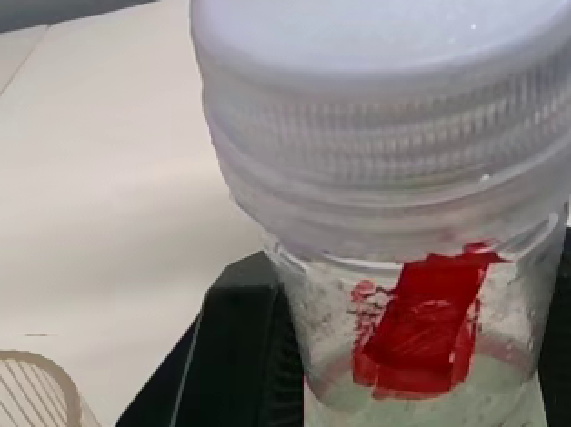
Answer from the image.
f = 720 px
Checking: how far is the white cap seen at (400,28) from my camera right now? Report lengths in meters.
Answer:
About 0.057 meters.
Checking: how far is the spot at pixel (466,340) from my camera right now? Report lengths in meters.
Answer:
About 0.069 meters.
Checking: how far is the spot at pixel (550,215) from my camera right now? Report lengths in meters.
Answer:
About 0.063 meters.
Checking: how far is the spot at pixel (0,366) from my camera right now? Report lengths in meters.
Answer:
About 0.200 meters.
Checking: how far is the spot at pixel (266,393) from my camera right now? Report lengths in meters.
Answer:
About 0.065 meters.
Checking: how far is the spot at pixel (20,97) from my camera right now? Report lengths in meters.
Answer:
About 0.552 meters.
